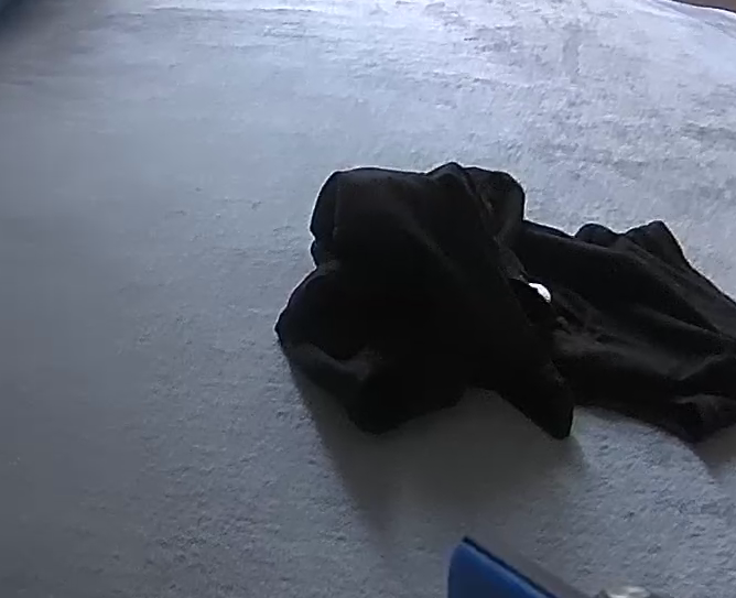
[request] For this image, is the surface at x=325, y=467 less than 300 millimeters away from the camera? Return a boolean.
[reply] False
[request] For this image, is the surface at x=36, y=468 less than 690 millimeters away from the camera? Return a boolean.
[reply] True
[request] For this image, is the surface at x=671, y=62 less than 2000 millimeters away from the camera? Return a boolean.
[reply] True
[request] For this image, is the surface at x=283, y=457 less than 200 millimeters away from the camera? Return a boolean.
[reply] False
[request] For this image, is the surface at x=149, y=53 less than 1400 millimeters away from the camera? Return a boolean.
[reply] True
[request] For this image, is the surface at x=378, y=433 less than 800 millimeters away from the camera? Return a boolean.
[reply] True
